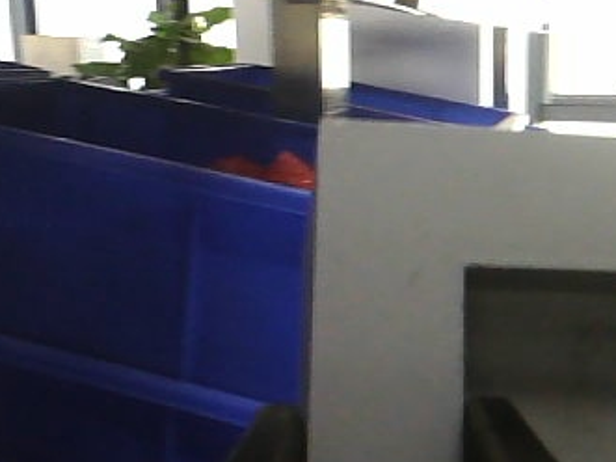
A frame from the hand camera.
which of pixel (x=510, y=287) and pixel (x=395, y=421) does the camera see from farther away
=> pixel (x=510, y=287)
How far is pixel (x=248, y=313) from where the picture was taken (centimeters)?
=> 65.5 cm
What's the 3D distance pixel (x=386, y=190) to pixel (x=536, y=308) (centimeters)?
=> 3.1 cm
depth from camera for pixel (x=536, y=308)
In centimeters, please.
=> 13.7 cm
Pixel (x=520, y=280) is less than 20 cm from camera, true?
=> yes
What depth would a depth sensor at the camera report for pixel (x=607, y=420) (centimeters)?
=> 13.3 cm
Could you work out the distance between pixel (x=607, y=420) and pixel (x=395, y=421) (centimeters)?
=> 3.9 cm
